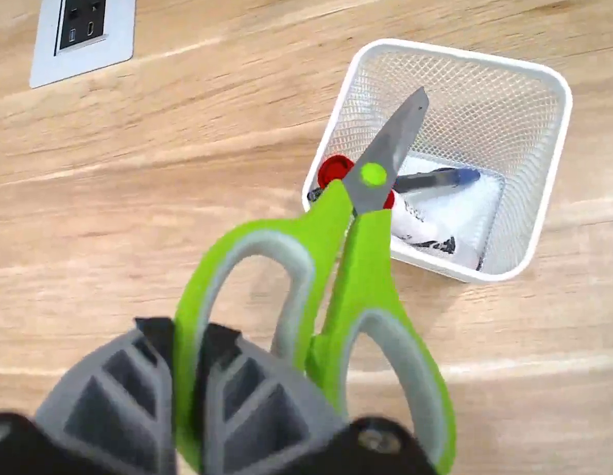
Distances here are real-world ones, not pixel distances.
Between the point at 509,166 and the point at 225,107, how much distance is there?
0.201 m

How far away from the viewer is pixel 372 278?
0.482ft

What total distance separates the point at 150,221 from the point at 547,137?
0.265 meters

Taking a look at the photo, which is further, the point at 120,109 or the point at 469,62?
the point at 120,109

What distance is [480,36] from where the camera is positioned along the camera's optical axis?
34.8 cm

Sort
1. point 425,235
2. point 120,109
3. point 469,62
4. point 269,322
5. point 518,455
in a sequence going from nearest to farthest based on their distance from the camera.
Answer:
point 469,62 → point 425,235 → point 518,455 → point 269,322 → point 120,109

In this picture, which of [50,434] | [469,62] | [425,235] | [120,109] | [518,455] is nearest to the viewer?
[50,434]

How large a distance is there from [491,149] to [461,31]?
0.108m

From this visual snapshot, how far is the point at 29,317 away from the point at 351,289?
0.336 meters

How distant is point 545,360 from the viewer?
0.297 meters

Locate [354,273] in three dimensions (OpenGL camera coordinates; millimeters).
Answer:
(14, -10, -145)

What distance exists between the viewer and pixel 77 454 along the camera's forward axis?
0.237ft

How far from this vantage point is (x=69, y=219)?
15.34 inches

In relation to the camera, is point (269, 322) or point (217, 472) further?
point (269, 322)

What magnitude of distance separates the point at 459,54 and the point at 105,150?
0.287m

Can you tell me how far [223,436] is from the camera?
0.278ft

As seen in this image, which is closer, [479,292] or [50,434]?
[50,434]

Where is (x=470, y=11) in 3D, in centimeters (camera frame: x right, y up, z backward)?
(11.9, 15.6, -35.4)

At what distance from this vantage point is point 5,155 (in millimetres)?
425

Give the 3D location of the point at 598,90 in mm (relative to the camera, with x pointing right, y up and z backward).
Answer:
(187, 90, -323)

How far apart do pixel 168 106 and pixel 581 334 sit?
0.323 m

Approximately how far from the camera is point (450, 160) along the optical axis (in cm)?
32.5

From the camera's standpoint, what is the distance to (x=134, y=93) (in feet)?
1.326
